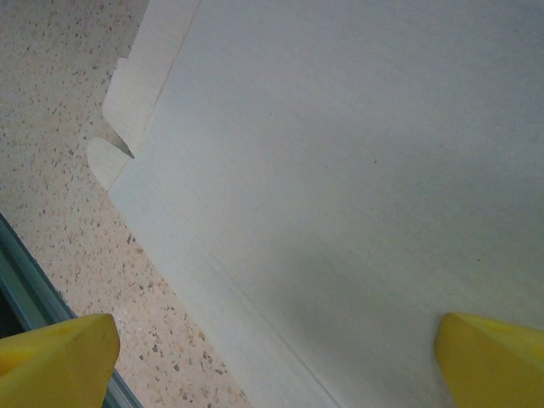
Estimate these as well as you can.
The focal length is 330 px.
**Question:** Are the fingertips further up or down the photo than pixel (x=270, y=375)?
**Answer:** The fingertips are further up in the photo.

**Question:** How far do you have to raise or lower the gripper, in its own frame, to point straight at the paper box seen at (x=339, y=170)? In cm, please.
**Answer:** Shift 3.3 cm up.

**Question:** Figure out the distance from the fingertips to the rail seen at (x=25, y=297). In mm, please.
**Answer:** Approximately 252 mm.

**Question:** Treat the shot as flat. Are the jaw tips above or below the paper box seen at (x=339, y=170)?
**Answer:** The jaw tips appear below the paper box seen at (x=339, y=170) in the shot.

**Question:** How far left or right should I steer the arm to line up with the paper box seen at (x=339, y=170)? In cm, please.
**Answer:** Maybe 2.1 cm to the right.

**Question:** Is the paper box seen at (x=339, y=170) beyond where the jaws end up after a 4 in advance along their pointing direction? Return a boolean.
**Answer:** false

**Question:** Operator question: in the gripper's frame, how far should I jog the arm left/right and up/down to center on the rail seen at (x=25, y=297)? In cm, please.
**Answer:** The gripper should go 19.2 cm to the left and 10.1 cm down.

